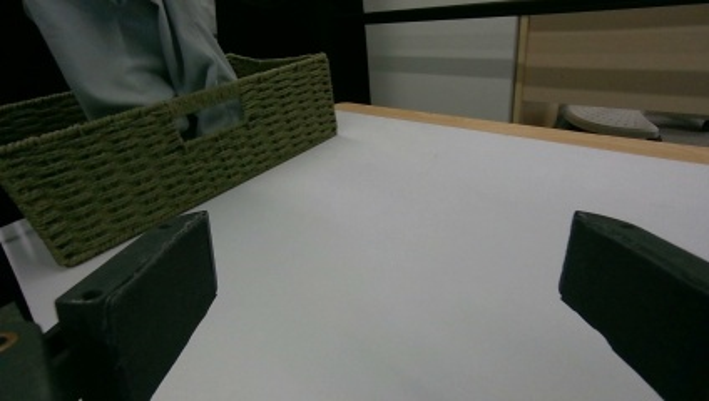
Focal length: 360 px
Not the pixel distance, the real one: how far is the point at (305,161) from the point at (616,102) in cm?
129.3
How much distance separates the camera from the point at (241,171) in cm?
45.2
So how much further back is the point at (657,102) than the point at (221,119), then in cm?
77.1
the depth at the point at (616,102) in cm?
127.0
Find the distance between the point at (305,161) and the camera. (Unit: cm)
49.1
